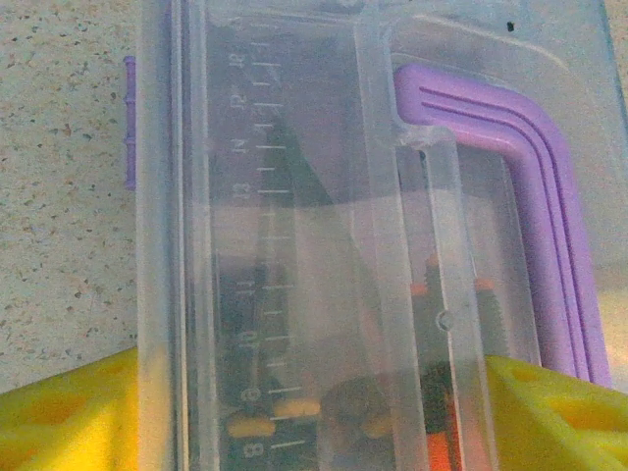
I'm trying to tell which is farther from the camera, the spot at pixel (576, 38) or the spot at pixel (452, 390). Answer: the spot at pixel (576, 38)
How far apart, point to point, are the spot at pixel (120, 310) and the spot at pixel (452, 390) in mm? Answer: 152 mm
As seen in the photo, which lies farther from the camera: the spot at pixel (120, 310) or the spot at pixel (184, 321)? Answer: the spot at pixel (120, 310)
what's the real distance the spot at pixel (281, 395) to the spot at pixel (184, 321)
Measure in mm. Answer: 28 mm
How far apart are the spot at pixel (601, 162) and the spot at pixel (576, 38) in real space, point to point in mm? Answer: 79 mm
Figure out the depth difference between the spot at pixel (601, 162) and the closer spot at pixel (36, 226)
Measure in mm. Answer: 63 mm
